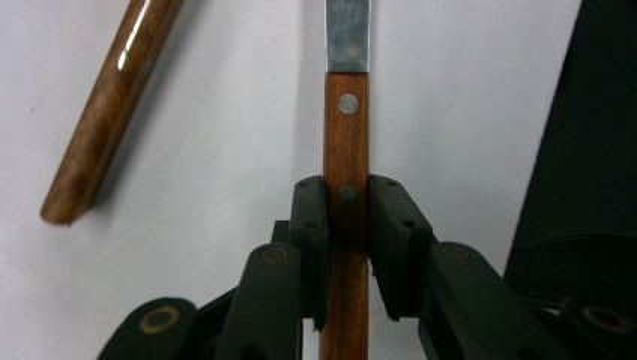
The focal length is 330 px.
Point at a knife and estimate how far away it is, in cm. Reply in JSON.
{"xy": [346, 128], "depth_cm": 8.7}
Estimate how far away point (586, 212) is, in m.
0.18
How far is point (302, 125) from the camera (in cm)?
11.7
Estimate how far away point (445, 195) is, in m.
0.12
